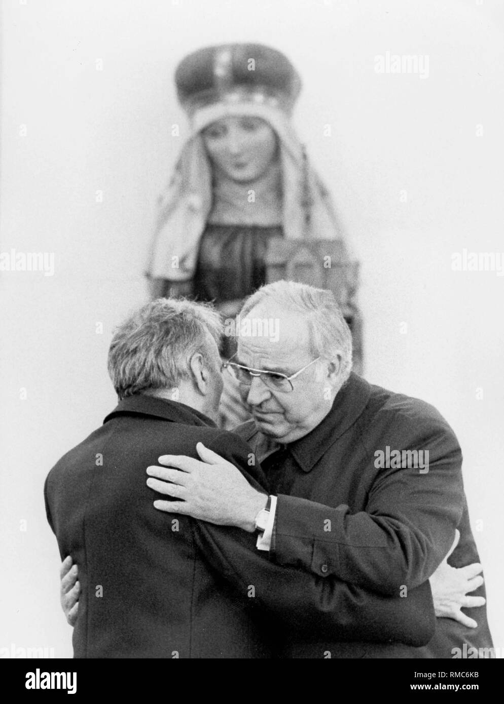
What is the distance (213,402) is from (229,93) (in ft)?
5.41

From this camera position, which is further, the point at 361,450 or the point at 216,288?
the point at 216,288

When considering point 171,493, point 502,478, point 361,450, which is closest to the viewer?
point 171,493

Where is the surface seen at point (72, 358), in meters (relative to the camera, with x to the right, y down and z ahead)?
(-0.76, 0.03, 3.72)

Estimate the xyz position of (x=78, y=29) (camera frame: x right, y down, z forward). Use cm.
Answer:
(-72, -134, 365)

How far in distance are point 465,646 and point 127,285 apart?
1.93 m

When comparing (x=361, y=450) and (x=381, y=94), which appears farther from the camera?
(x=381, y=94)

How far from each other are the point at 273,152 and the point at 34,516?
1832 mm

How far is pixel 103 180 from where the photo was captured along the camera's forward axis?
3693 millimetres

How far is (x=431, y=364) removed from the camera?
3.64 meters

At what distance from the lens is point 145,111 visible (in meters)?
3.70

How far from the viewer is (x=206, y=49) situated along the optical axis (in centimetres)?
364

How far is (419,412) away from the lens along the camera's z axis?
8.84 ft

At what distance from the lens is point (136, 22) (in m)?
3.66

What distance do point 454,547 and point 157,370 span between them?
45.5 inches

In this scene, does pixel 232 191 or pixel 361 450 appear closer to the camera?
pixel 361 450

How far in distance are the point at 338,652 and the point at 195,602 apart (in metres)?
0.53

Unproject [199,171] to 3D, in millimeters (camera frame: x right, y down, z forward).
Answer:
(-224, -761, 3709)

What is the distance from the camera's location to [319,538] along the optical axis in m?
2.36

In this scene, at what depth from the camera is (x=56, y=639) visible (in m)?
3.60

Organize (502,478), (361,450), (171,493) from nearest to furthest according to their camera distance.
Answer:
(171,493) → (361,450) → (502,478)

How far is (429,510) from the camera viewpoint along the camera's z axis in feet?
8.22
